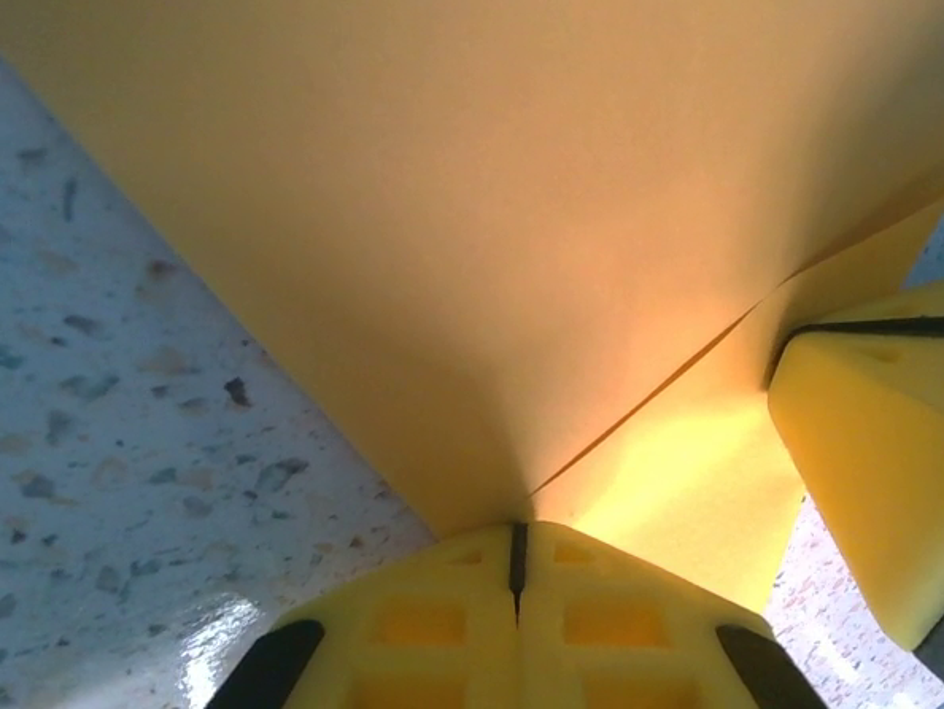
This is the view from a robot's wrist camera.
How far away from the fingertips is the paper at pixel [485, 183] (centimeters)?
About 5.7cm from the paper at pixel [485, 183].
